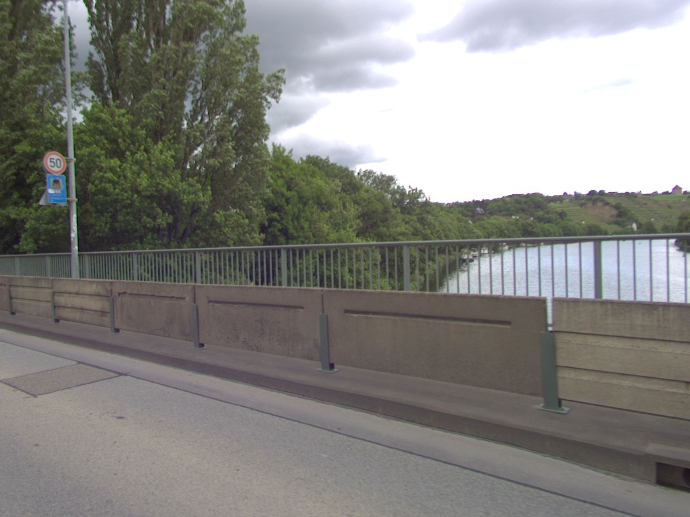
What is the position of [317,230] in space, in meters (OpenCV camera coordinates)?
(-2.75, -2.61, 47.52)

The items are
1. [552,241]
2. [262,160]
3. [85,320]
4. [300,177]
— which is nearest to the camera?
[552,241]

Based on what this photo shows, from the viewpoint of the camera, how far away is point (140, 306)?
706 centimetres

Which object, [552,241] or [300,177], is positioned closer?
[552,241]

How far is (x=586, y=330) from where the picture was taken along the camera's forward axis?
150 inches

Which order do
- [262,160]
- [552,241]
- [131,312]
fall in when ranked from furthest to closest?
[262,160] → [131,312] → [552,241]

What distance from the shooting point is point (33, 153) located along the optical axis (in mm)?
24093

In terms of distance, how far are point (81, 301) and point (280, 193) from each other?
3831 centimetres

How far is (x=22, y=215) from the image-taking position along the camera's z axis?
2325 centimetres

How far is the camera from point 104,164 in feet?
75.3

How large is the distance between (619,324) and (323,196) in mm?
48775

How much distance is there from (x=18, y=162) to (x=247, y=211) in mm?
12577

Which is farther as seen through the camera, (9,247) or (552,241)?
(9,247)

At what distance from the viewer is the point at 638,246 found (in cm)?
588

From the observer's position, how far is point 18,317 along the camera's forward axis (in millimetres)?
10186

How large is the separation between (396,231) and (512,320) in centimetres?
6154

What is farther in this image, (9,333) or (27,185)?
(27,185)

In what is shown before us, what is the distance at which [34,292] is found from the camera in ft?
30.1

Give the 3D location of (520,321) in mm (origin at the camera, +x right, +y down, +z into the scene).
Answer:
(1338, 470, 4076)

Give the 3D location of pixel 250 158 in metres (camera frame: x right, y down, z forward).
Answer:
(-5.79, -5.96, 30.03)

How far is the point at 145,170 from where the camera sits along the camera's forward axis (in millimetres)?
23617

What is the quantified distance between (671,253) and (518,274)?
5.15ft

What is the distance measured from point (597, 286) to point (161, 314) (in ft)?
17.9
